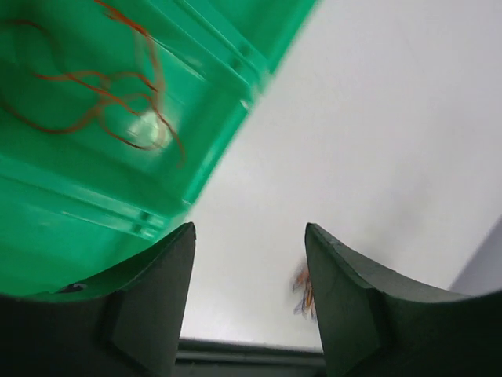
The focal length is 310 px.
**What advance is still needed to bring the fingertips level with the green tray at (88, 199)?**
~2.6 cm

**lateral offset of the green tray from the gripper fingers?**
9.2 cm left

